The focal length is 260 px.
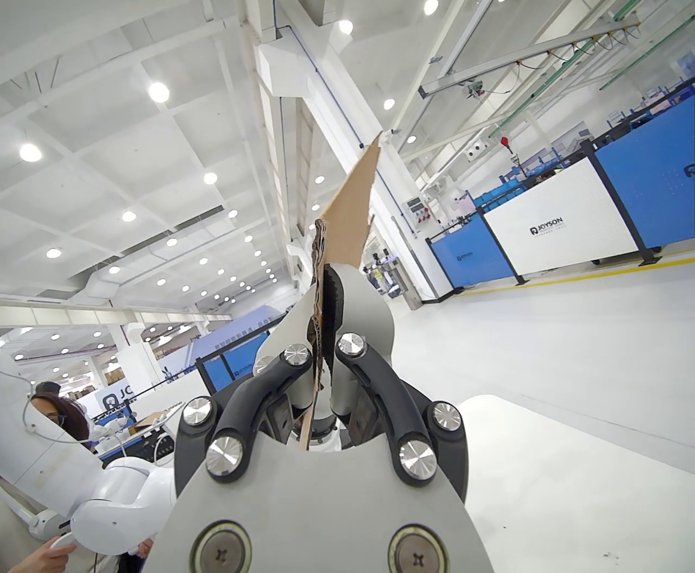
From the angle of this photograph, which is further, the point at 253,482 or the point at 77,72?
the point at 77,72

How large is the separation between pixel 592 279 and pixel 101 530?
334.2cm

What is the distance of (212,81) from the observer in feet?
9.764

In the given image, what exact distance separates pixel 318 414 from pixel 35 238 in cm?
493.2

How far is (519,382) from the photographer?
153.9 cm

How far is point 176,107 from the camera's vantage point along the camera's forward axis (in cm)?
300.1

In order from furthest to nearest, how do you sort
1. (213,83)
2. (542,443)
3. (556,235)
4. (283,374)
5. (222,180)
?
(222,180) → (213,83) → (556,235) → (542,443) → (283,374)

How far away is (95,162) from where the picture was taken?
118.07 inches

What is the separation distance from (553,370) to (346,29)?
12.301 feet

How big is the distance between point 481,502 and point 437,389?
6.101 feet

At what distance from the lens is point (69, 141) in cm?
264.0

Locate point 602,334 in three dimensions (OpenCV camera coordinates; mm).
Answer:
(1728, 322, 1467)

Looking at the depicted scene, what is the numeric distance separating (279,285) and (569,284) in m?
4.896

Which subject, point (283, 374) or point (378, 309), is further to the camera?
point (378, 309)

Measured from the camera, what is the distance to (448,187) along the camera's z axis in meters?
5.321

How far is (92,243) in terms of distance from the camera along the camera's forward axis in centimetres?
392.5

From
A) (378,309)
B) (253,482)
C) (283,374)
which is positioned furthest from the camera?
(378,309)

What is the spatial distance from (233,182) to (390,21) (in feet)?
10.763

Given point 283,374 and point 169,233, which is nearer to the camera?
point 283,374

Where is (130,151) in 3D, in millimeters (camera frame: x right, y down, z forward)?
(-2425, -1623, 3138)

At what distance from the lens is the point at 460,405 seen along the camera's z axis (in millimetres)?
582

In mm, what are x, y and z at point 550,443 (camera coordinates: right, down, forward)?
(343, 245, 365)

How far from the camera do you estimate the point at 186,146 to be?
349.8 centimetres
